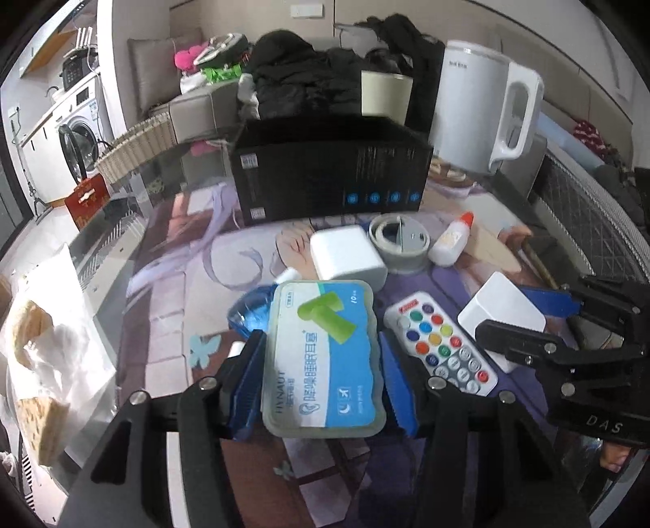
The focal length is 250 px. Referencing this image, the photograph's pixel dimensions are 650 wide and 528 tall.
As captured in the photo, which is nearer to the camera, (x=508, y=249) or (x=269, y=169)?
(x=269, y=169)

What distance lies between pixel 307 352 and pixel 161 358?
0.10 m

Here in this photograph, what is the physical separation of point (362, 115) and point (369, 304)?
0.778 ft

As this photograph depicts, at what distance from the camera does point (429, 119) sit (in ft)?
2.22

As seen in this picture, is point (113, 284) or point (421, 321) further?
point (113, 284)

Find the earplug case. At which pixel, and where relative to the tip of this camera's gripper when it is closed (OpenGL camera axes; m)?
(323, 358), offset (0.000, -0.004, 0.024)

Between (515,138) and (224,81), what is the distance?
109.6cm

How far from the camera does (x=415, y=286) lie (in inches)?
6.94

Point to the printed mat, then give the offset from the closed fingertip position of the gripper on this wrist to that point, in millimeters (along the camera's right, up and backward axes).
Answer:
[179, 260], offset (-125, 43, -61)

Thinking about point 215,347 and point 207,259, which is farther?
point 207,259

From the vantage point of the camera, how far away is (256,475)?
9.1cm

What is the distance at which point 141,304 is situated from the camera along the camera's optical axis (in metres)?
0.16

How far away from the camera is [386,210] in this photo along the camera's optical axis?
0.769 feet

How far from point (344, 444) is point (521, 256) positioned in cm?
24.4

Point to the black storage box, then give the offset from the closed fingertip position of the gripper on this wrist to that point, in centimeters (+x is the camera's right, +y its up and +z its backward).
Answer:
[331, 173], offset (0.7, 11.5, -6.5)

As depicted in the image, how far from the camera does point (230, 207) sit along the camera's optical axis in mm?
244

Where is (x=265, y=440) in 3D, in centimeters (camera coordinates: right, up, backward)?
(-3.0, -8.8, -10.6)

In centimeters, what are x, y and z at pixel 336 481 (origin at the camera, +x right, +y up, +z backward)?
(0.6, -10.5, -9.1)

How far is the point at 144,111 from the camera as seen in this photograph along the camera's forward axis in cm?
87.6

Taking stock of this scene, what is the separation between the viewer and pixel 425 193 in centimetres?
26.9
